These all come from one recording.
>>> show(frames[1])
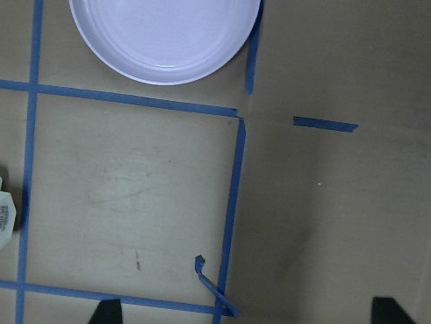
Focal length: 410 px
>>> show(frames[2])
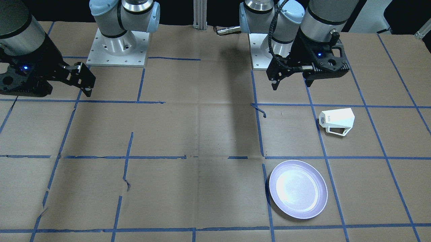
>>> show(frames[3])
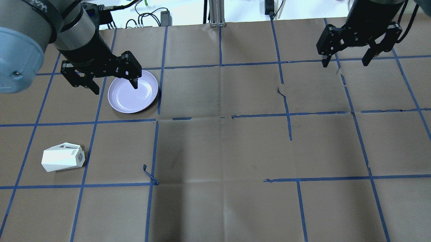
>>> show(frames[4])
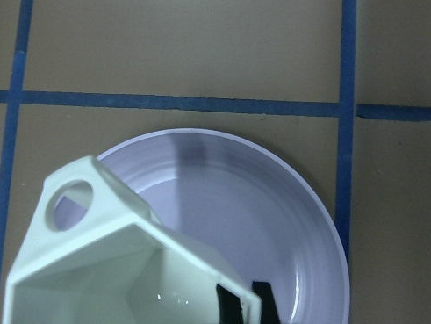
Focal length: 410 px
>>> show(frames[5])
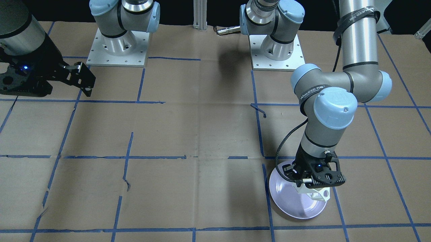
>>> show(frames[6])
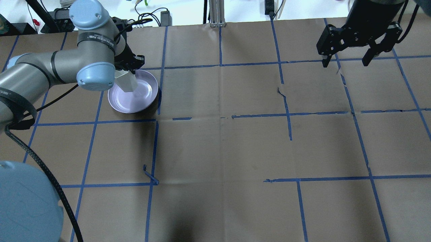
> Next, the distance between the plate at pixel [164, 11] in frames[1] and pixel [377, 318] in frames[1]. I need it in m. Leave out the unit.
0.386
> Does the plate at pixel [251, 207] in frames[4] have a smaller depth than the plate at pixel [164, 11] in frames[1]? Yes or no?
yes
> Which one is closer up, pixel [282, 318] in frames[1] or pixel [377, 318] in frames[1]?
pixel [377, 318] in frames[1]
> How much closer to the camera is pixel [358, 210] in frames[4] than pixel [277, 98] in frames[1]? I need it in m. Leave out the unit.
0.183
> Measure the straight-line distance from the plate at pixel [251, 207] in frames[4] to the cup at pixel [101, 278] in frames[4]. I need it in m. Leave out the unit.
0.125
